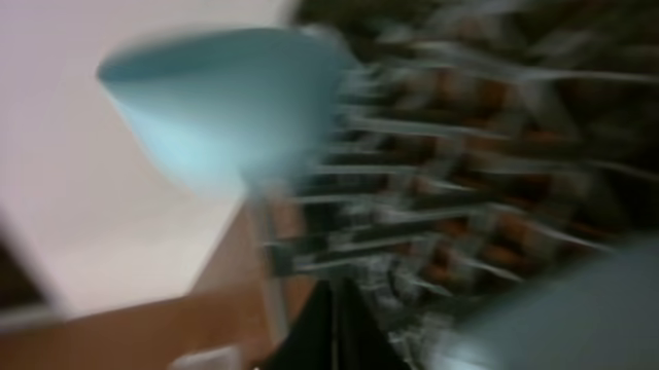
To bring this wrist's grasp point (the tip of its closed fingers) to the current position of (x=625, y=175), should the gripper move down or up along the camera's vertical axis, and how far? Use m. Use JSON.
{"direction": "up", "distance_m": 0.038}

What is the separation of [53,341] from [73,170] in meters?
0.955

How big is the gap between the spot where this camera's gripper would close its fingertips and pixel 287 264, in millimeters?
205

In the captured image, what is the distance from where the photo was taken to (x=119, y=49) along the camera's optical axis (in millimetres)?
301

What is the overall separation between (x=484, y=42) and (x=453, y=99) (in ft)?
0.125

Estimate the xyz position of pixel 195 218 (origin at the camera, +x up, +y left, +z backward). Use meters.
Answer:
(-0.069, 0.261, -0.662)

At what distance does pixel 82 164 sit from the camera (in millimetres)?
427

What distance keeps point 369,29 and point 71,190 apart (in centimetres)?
46.6

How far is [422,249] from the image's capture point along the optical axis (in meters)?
0.251

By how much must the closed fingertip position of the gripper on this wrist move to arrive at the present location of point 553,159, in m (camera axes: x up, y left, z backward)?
(0.047, -0.116, -0.074)

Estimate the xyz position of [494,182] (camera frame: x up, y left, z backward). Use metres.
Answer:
(0.001, -0.100, -0.198)

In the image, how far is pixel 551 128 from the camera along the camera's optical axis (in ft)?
0.553

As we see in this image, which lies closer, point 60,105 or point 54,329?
point 60,105

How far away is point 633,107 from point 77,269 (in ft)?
3.050

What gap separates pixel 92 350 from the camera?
106.6 cm

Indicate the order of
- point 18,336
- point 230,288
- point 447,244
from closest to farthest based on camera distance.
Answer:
point 447,244, point 230,288, point 18,336

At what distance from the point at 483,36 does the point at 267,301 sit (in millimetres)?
488

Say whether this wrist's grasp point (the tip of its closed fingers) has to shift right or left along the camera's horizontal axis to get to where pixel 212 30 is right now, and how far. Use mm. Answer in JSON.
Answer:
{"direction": "left", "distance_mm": 106}

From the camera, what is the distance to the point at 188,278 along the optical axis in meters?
1.035

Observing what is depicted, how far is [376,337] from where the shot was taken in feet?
0.201

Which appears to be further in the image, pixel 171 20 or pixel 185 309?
pixel 185 309

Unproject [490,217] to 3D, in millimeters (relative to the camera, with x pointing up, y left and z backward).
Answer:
(-21, -100, -203)

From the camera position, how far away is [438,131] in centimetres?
22.9

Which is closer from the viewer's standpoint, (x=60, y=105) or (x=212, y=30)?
(x=212, y=30)

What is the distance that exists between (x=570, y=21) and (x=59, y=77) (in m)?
0.398

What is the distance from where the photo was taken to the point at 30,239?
0.558 metres

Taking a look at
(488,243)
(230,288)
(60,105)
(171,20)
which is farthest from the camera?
(230,288)
